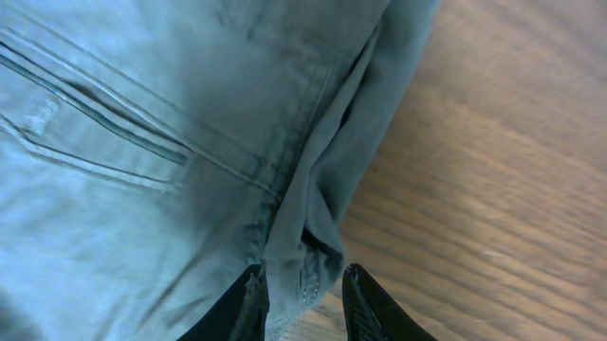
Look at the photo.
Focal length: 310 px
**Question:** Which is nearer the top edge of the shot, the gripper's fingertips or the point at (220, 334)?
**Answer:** The gripper's fingertips.

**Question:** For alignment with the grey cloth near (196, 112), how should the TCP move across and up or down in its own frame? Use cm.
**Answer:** Left: 5.3 cm, up: 3.1 cm.

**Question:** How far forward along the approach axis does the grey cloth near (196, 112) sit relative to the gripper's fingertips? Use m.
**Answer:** 0.080 m.

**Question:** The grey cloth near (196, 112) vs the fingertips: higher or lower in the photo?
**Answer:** Higher.

